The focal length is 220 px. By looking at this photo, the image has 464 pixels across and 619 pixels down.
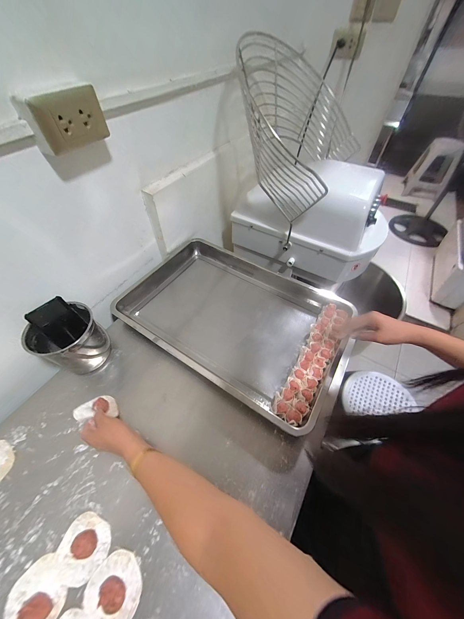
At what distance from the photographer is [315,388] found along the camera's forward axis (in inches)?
19.84

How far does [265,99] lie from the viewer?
788mm

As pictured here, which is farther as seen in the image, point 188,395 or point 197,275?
point 197,275

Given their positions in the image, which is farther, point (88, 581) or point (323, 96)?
point (323, 96)

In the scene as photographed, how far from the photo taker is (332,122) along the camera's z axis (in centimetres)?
80.5

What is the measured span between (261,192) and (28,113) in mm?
587

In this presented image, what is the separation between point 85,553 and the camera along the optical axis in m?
0.36

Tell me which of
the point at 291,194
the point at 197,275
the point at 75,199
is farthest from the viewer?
the point at 197,275

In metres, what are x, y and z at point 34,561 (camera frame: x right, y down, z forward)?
(-0.322, 0.409, 0.365)

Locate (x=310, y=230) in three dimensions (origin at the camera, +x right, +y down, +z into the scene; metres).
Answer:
(0.251, -0.253, 0.722)

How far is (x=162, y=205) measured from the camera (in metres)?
0.64

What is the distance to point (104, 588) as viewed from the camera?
0.34m

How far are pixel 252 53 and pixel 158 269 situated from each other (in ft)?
2.23

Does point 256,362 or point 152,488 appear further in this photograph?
point 256,362

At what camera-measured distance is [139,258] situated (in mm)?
687

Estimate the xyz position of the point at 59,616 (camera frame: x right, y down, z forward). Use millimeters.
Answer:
(-255, 455, 333)

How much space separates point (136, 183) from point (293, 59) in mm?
664

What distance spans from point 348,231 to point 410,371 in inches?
44.04

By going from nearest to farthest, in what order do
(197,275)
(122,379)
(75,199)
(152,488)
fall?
1. (152,488)
2. (75,199)
3. (122,379)
4. (197,275)

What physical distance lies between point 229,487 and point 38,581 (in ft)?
1.05

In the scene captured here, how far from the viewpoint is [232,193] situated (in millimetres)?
897

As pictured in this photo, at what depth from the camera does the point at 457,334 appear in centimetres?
138.4

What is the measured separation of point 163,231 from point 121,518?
0.68m
